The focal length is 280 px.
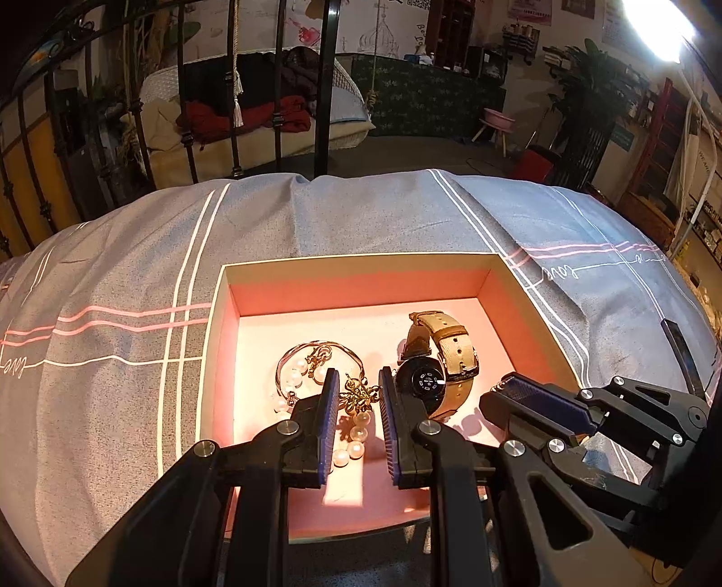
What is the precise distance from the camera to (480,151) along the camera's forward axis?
86.00 inches

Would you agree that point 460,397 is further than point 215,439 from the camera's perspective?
Yes

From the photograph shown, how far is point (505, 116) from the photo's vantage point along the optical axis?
1.990 metres

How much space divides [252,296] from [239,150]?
103.1cm

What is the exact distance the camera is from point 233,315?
173mm

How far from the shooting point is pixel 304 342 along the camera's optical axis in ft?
0.587

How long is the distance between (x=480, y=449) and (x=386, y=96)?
242.1 cm

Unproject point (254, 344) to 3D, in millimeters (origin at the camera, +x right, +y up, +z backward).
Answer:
(-72, -27, -176)

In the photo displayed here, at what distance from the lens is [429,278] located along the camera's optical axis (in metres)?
0.198

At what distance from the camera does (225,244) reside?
232 millimetres

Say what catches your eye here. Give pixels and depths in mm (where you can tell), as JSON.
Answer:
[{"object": "gold filigree ornament", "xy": [358, 398], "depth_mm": 154}, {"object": "striped bedspread", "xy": [112, 271]}, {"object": "pearl bracelet", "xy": [288, 384]}, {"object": "open box", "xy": [361, 260], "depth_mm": 174}, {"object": "watch", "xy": [426, 384], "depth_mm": 158}]

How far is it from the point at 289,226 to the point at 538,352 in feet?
0.767

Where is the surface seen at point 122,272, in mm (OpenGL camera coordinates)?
(-209, 28, -176)

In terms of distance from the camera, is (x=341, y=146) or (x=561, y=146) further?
(x=561, y=146)

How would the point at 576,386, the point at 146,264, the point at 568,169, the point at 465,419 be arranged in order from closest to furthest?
1. the point at 576,386
2. the point at 465,419
3. the point at 146,264
4. the point at 568,169

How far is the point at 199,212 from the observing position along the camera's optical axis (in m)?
0.245

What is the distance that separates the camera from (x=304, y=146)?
3.371 ft

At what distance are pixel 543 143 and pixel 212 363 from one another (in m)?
3.119
